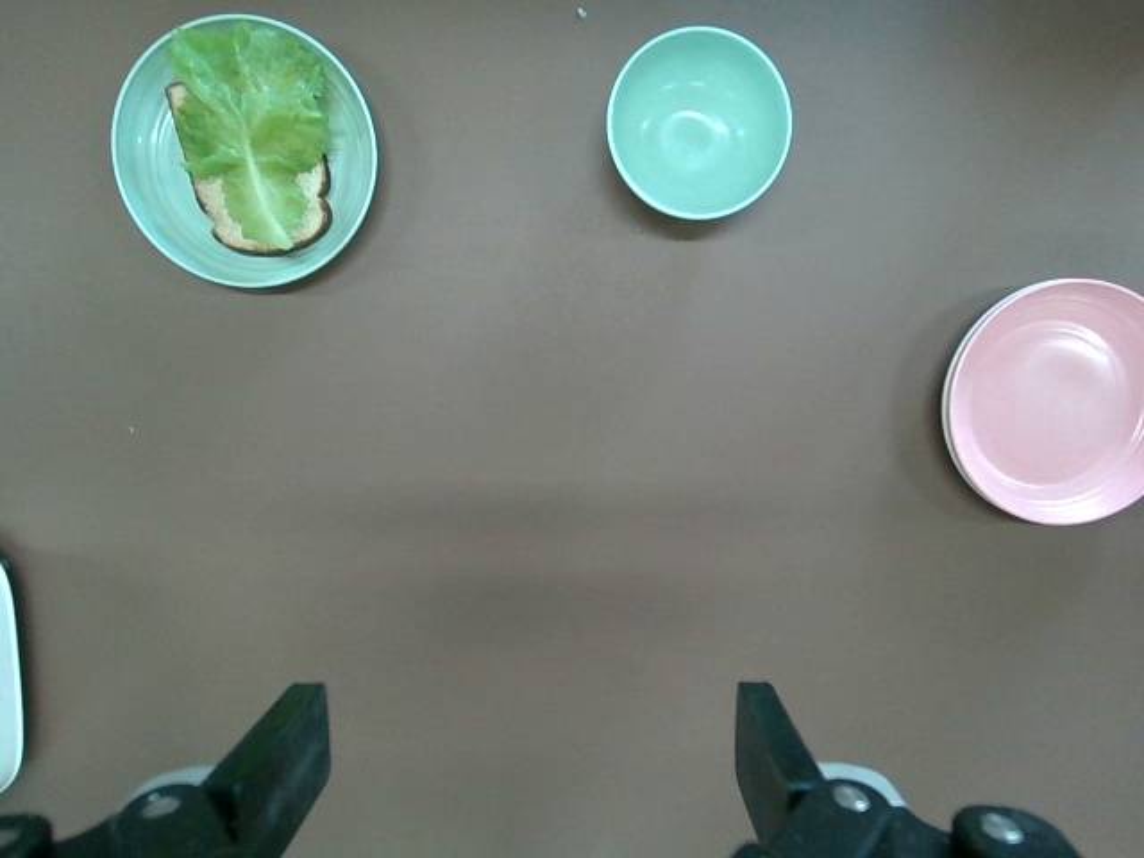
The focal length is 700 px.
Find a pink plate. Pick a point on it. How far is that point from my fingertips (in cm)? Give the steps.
Where the fingertips would meet: at (534, 698), depth ≈ 16.4 cm
Pink plate: at (1043, 403), depth ≈ 57.0 cm
Forward = object depth - fingertip depth = 57.0 - 16.4 = 40.6 cm
Right of the fingertips ≈ 39.6 cm
Down from the fingertips ≈ -9.0 cm
Straight-line distance = √(forward² + right² + down²) = √(40.6² + 39.6² + (-9.0)²) = 57.4 cm
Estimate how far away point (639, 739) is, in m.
0.608
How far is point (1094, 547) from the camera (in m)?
0.594
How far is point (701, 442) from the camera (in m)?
0.577
